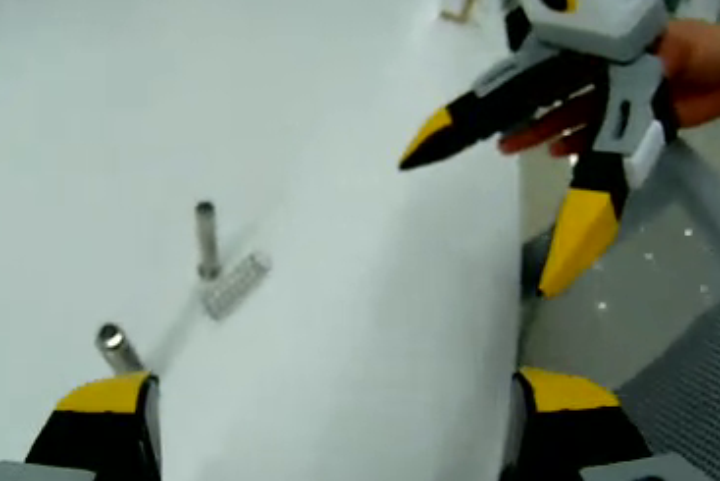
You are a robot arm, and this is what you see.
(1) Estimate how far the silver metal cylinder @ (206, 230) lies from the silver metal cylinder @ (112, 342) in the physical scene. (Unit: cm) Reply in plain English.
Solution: Straight line: 8.9 centimetres.
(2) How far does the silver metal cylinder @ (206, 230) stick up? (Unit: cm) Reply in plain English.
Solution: Its top is 5.6 centimetres up.
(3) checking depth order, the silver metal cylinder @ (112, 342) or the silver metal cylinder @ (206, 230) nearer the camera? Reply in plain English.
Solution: I'd say the silver metal cylinder @ (112, 342).
